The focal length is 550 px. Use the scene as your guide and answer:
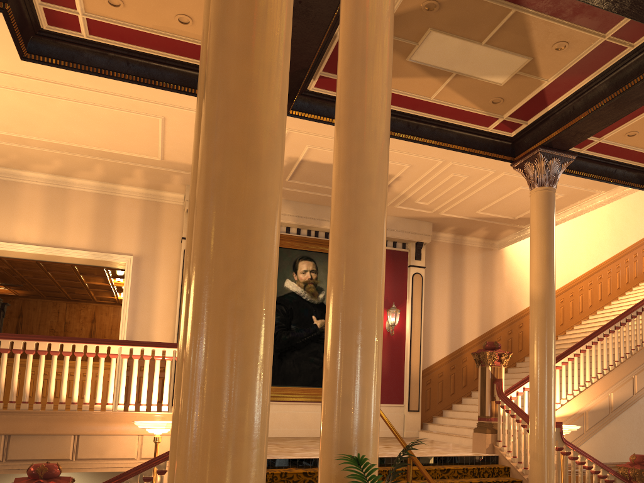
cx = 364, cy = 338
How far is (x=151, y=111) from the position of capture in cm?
777

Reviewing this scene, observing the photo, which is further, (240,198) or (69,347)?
(69,347)

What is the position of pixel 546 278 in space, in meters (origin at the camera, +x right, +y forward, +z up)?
(2.53, 7.64, 0.85)

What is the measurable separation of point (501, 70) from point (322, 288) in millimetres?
6119

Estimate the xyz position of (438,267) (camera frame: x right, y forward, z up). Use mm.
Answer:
(1723, 12972, 1692)

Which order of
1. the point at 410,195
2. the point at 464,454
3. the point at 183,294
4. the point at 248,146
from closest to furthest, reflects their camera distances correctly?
the point at 248,146
the point at 183,294
the point at 464,454
the point at 410,195

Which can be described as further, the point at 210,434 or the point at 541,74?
the point at 541,74

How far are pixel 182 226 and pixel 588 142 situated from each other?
7.56m

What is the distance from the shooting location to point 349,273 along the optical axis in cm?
318

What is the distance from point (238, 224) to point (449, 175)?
26.9 ft

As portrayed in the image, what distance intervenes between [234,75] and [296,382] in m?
9.30

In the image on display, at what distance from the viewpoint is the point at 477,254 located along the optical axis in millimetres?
13392

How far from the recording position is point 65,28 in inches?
232

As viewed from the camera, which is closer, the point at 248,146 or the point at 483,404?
the point at 248,146

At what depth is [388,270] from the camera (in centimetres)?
1223

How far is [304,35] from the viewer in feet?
17.8

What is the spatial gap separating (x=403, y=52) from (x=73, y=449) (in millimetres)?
6004

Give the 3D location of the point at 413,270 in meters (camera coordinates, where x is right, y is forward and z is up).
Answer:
(1.07, 12.34, 1.55)

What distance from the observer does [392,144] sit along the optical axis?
8.61 meters

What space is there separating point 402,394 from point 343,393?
9065mm

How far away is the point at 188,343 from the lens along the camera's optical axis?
2.12 metres

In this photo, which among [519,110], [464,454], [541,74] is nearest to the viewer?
[541,74]

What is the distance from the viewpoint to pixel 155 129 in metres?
8.32
